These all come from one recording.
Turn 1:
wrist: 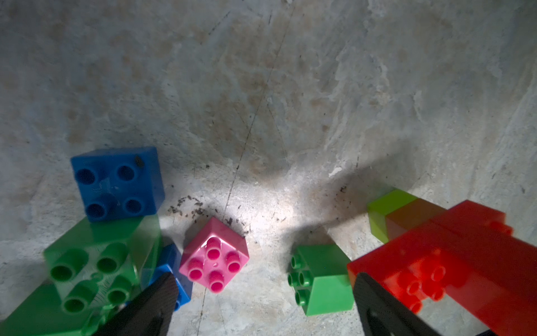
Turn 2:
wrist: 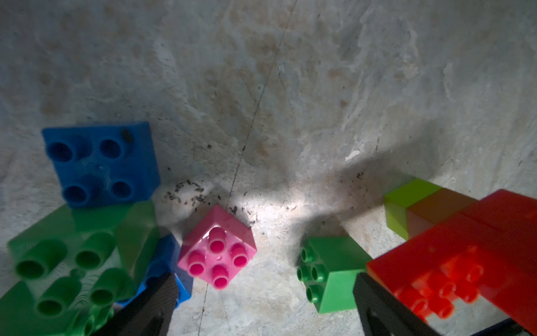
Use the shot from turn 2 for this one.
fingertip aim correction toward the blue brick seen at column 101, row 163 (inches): left by 2.7; up by 2.2
